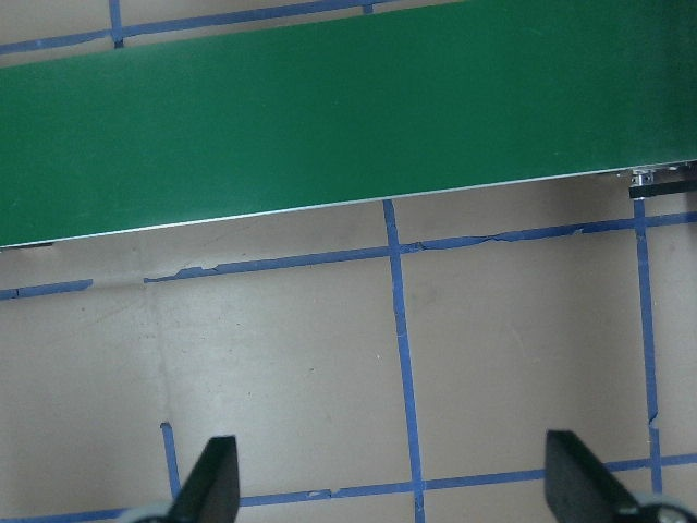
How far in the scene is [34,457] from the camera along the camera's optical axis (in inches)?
20.48

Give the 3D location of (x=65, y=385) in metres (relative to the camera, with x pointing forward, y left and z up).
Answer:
(0.514, 0.290, -0.126)

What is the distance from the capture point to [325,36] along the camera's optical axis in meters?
0.41

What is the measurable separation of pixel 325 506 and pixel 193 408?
6.59 inches

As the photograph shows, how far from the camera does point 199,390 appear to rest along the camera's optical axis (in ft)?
1.68

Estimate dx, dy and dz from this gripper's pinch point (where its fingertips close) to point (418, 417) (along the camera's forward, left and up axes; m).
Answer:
(0.347, -0.056, -0.099)

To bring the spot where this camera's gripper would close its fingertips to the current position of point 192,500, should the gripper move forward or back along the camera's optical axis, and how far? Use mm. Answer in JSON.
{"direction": "back", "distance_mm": 49}

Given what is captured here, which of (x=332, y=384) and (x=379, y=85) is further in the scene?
(x=332, y=384)

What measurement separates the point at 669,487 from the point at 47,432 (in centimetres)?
63.5

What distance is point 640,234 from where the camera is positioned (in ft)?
1.60

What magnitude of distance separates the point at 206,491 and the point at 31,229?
1.310 feet

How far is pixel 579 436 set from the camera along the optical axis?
505mm

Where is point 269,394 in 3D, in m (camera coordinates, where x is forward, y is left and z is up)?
(0.509, 0.082, -0.134)

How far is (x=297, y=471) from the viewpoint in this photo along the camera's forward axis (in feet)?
1.69

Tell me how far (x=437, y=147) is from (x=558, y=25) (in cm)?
13.6

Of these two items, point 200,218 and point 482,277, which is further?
point 482,277

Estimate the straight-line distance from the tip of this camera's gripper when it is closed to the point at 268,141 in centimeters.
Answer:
31.4

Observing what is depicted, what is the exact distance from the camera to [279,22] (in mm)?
482

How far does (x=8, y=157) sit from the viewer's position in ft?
1.39

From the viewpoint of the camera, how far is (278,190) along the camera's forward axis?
421 mm

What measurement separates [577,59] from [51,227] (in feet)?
1.50

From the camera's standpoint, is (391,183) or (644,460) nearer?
(391,183)

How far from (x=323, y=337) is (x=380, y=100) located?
23.1 centimetres

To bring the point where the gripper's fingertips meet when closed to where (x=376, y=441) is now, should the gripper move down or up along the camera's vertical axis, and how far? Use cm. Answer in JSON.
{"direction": "down", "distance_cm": 12.4}

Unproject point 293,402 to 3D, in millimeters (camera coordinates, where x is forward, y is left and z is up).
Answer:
(509, 58, -142)
